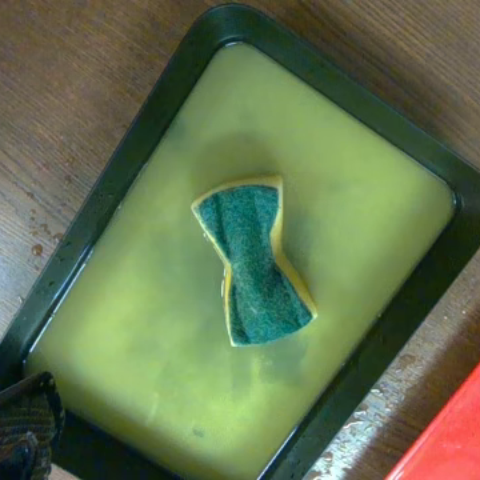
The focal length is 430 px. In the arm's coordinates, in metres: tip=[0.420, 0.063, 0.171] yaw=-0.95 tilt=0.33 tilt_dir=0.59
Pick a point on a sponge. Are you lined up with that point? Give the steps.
Sponge: at (268, 306)
Spot straight below the gripper: (273, 268)
Offset right in the image ≈ -0.002 m
Offset up in the image ≈ -0.020 m
Image right, in the arm's axes = (cos(yaw), sin(yaw)) = (cos(-0.95), sin(-0.95)) = (0.582, -0.813)
Image up, in the arm's axes = (-sin(yaw), cos(yaw)) = (0.813, 0.582)
Move = offset right × image right + offset up × image up = -0.002 × (0.582, -0.813) + (-0.020) × (0.813, 0.582) = (-0.017, -0.010) m
Target = tip + move = (0.420, 0.063) + (-0.017, -0.010) = (0.403, 0.053) m
Distance to move = √((-0.017)² + (-0.010)²) = 0.01972 m
Lined up (within 0.02 m)? 0.01972 < 0.02, so yes
